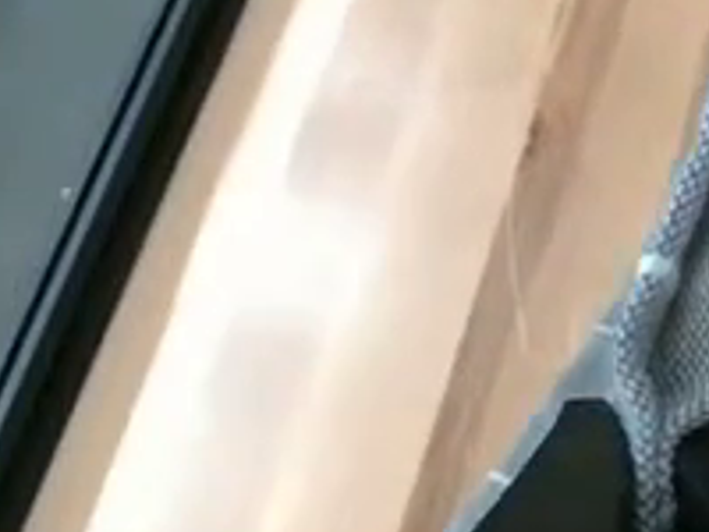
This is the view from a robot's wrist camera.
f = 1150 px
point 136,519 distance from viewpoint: 32.1 centimeters.
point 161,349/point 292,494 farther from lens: Point 161,349.
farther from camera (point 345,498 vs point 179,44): Point 179,44.
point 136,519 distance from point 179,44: 15.7 centimeters.
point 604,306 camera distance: 24.7 centimeters.
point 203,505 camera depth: 30.7 centimeters.
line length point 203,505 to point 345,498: 5.0 centimeters.
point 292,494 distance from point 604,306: 9.2 centimeters.
